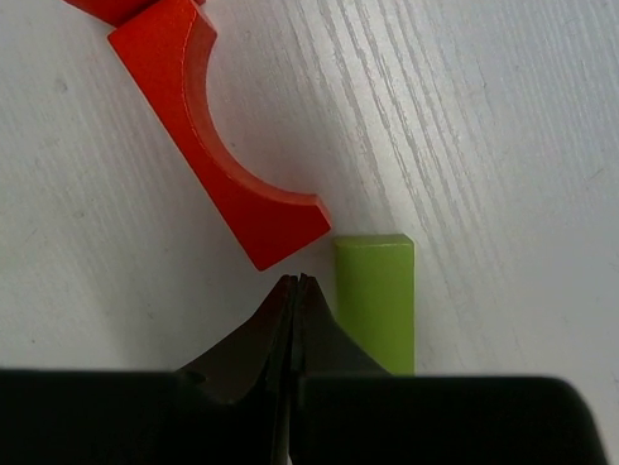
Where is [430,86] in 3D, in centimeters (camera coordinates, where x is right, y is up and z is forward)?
(3.8, 4.6, 15.4)

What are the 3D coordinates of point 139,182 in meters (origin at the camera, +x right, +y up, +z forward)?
(-0.055, 0.016, 0.162)

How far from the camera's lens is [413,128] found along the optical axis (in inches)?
6.18

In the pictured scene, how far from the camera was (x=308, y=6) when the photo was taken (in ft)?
0.494

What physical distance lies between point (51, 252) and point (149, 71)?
75 mm

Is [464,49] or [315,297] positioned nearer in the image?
[315,297]

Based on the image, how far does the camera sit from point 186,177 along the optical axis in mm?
161

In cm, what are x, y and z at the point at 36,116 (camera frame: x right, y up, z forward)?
(-8.7, 3.7, 15.9)

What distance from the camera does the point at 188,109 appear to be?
5.26 inches

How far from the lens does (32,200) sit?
0.537 ft

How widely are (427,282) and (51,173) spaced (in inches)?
5.10

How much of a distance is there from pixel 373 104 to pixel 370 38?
0.020 meters

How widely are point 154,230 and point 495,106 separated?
118 millimetres

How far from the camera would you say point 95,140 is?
160 mm

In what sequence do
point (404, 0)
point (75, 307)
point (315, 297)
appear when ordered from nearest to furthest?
point (315, 297) → point (404, 0) → point (75, 307)

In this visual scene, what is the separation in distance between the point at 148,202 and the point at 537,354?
0.470 ft

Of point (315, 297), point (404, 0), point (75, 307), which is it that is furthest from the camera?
point (75, 307)

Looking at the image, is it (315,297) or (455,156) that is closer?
(315,297)

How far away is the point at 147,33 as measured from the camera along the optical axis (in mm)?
129

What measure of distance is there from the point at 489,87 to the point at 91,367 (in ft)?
0.539

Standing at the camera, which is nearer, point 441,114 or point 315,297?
point 315,297

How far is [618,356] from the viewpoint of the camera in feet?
0.560

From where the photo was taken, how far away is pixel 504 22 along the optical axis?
0.493 ft
